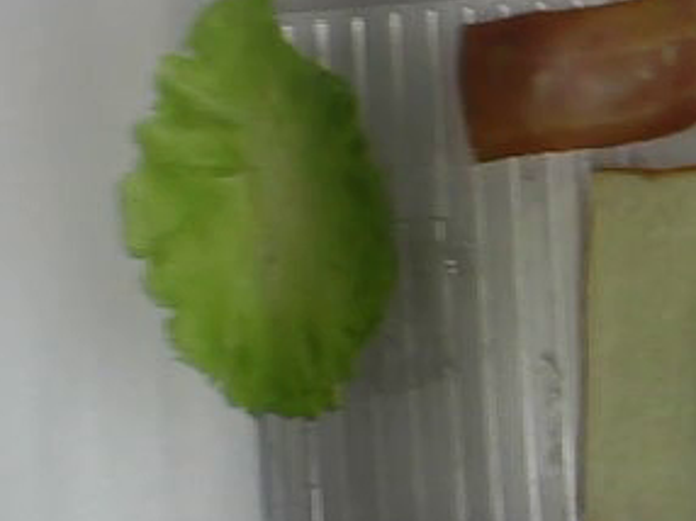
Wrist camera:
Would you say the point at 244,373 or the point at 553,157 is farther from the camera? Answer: The point at 553,157, I'd say.
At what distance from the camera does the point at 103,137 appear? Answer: Maybe 14.1 in.
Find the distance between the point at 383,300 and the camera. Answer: It's about 14.2 in away.
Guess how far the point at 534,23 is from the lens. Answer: About 14.5 in.
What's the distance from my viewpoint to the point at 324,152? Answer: About 13.7 in.
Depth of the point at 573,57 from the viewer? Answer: Roughly 14.4 in from the viewpoint.
